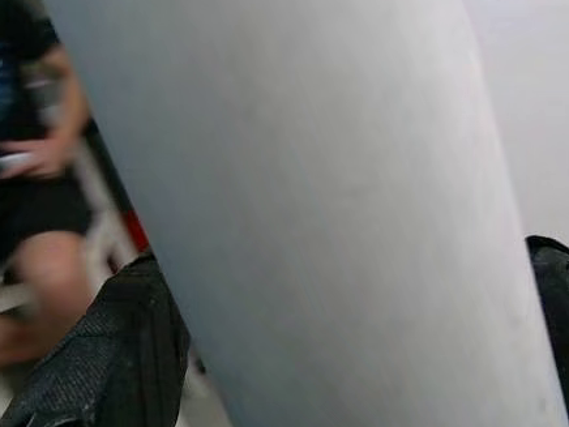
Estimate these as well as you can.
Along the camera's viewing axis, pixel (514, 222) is 2.4 inches out.
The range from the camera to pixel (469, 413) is 2.3 inches.
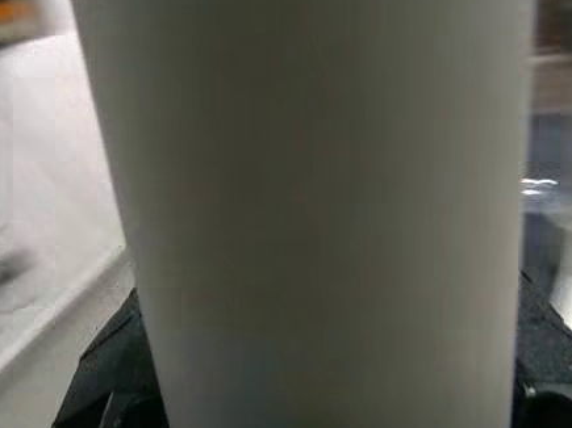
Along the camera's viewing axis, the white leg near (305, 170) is 2.0 inches out.
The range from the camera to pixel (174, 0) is 1.9 inches.
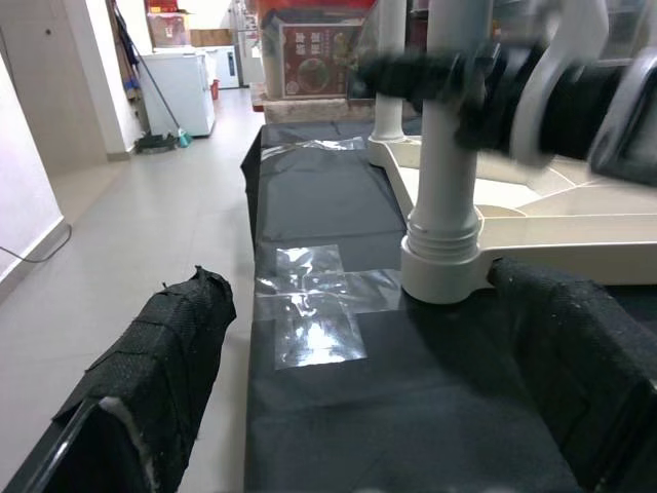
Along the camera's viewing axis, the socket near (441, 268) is 11.3 inches out.
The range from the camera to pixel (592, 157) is 7.0 inches.
